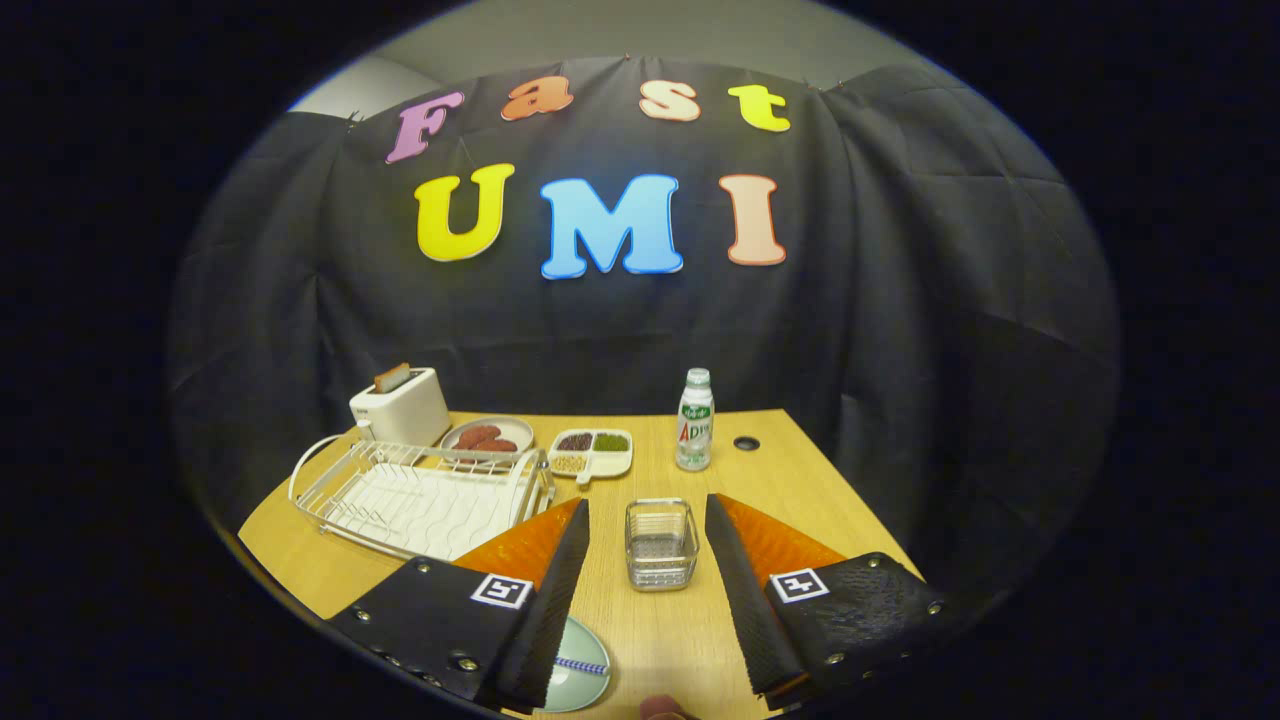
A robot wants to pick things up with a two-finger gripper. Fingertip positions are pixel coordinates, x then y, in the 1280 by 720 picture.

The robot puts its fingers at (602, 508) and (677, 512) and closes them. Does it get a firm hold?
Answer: No

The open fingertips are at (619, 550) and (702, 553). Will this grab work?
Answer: Yes

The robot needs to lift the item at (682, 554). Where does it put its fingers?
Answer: [[619, 543], [702, 553]]

